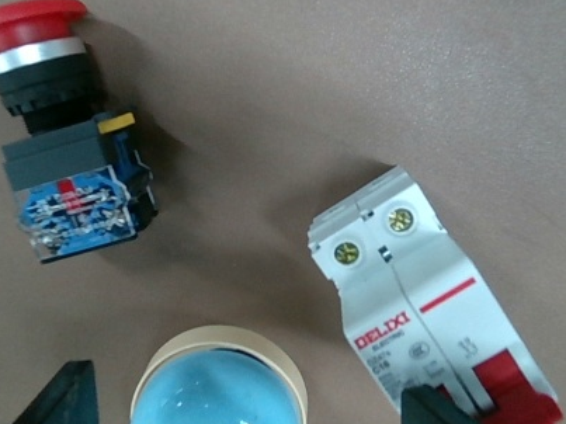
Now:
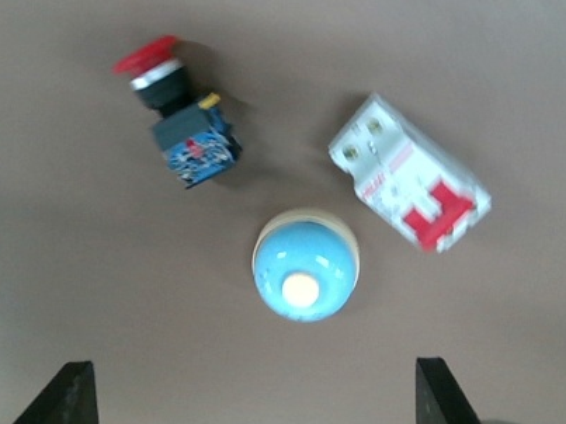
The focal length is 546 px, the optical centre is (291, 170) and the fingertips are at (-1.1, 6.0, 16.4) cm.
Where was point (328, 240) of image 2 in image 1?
[267, 391]
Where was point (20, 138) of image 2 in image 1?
out of view
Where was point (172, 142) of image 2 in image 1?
[35, 179]
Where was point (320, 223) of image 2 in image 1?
[257, 357]
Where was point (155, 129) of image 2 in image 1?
[10, 151]
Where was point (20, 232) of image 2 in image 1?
out of view
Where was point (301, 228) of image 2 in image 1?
[224, 361]
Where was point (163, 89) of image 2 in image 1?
[40, 83]
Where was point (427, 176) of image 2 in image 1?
[485, 338]
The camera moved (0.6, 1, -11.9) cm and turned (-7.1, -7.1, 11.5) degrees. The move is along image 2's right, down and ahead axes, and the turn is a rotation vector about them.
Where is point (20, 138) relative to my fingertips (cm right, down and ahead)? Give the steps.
Same point in image 1: out of view, so can't triangulate
Depth ≈ 33.2 cm
Right of the camera = (x - centre x) × depth / focal length = (20 - 291) × 33.2 / 546 = -16.5 cm
Down from the camera = (y - centre y) × depth / focal length = (138 - 170) × 33.2 / 546 = -1.9 cm
From the fingertips = (right, down, depth) - fingertips = (-16.5, -1.9, 33.2) - (-1.1, 6.0, 16.4) = (-15.4, -7.9, 16.8) cm
Between the fingers? no
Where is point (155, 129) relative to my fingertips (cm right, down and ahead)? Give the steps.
Same point in image 1: (10, 151)
Lens distortion: small
With the camera's turn undone = (10, 151) rotated by (7.1, 7.1, -11.5) degrees = (84, 133)
Parallax in x = 84 - 155 = -71 px
Pixels from centre = 84 - 291 = -207 px
Depth = (focal length × move right - pixels from centre × move ahead) / parallax = (546 × 0.6 - (-207) × (-11.9)) / (-71) = (327.6 - 2463.3) / (-71) = -2135.7 / (-71) = 30.1 cm
Right of the camera = (x - centre x) × depth / focal length = (155 - 291) × 30.1 / 546 = -7.5 cm
Down from the camera = (y - centre y) × depth / focal length = (129 - 170) × 30.1 / 546 = -2.3 cm
From the fingertips = (right, down, depth) - fingertips = (-7.5, -2.3, 30.1) - (-1.1, 6.0, 16.4) = (-6.4, -8.3, 13.7) cm
Between the fingers? no
